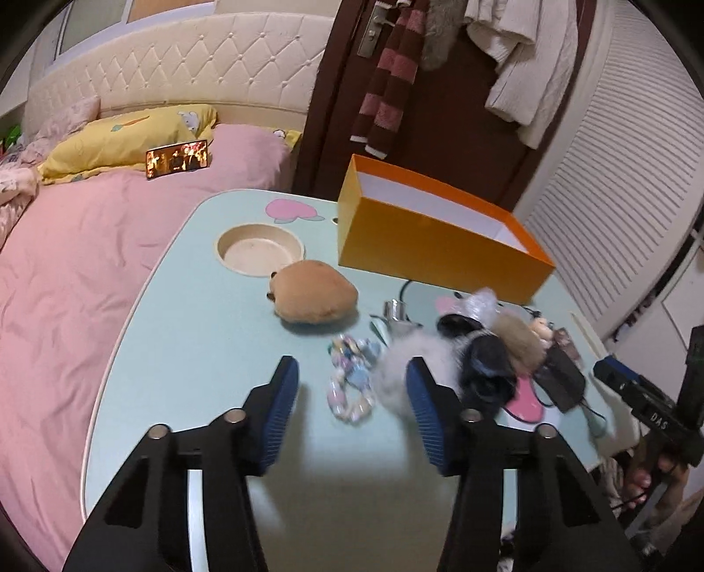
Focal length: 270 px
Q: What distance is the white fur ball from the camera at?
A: 157 mm
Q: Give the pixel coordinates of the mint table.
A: column 197, row 329
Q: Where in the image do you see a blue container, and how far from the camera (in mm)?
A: No blue container in view, so I can't say.
